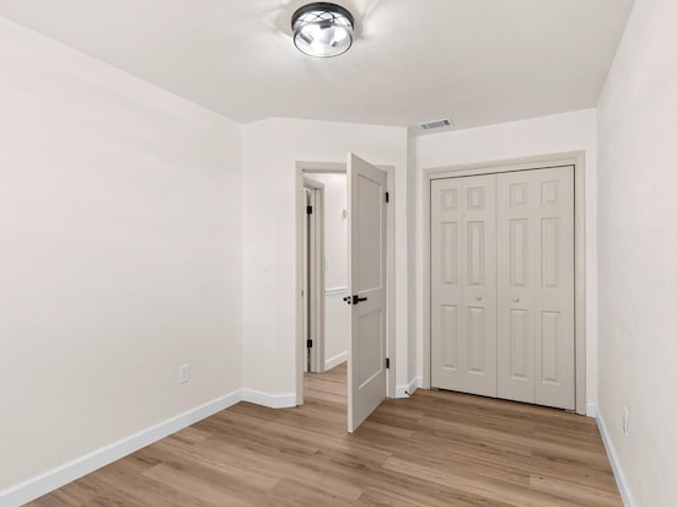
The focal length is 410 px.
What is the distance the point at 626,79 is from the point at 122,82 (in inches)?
111

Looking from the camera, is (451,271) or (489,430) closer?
(489,430)

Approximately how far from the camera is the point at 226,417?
313 centimetres

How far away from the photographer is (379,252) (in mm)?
3359

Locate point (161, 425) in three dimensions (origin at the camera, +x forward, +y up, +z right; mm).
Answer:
(2784, -1176, -1208)

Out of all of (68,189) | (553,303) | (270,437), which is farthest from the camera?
(553,303)

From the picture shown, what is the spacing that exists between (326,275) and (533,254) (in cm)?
210

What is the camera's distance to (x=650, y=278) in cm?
161

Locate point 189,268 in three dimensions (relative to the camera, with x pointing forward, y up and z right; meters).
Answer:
(3.04, -0.11, -1.11)

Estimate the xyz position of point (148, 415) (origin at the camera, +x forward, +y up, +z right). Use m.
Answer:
(2.71, -1.08, -1.26)

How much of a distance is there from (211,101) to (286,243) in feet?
3.99

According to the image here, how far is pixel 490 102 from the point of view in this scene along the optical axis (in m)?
2.98

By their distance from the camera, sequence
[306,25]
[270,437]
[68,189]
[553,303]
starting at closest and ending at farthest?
1. [306,25]
2. [68,189]
3. [270,437]
4. [553,303]

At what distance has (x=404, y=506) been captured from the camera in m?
2.02

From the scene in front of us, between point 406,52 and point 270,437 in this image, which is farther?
point 270,437

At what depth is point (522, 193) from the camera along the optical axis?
11.2 ft

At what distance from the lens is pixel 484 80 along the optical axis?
2.62 m

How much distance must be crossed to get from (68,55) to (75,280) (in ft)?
4.07

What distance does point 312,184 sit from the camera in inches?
163

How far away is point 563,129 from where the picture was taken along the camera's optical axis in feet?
10.5

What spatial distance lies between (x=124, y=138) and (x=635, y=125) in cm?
279

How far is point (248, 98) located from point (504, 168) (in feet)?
7.09

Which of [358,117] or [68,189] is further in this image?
[358,117]
